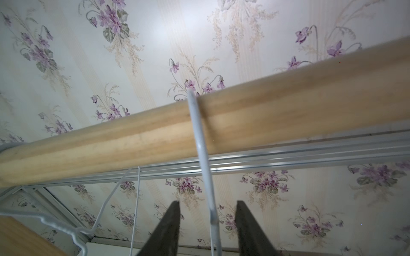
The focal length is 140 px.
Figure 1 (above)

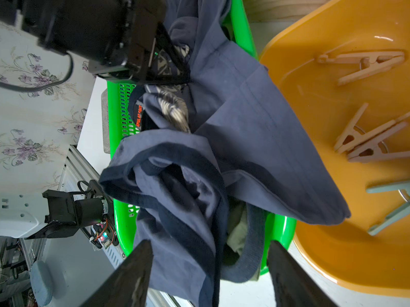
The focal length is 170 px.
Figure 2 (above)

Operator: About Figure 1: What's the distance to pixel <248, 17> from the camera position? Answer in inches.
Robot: 8.7 inches
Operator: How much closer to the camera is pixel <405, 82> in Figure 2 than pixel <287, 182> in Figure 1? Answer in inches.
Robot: 6.6 inches
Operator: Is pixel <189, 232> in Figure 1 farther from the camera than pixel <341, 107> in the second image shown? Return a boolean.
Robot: true
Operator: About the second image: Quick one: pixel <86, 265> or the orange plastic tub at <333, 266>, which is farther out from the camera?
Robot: pixel <86, 265>
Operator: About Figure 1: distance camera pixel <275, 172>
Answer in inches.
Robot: 13.5 inches
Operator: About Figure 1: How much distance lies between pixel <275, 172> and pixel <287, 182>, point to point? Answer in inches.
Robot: 1.6 inches
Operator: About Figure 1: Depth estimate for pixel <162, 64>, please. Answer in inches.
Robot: 11.2 inches
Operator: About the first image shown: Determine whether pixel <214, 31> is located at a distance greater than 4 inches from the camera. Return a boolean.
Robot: true
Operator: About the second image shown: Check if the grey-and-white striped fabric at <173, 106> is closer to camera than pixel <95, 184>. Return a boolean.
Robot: true
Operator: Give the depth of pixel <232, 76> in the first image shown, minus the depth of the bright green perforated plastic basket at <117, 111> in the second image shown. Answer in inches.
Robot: -2.7 inches
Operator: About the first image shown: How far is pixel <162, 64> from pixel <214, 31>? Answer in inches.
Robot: 4.6 inches
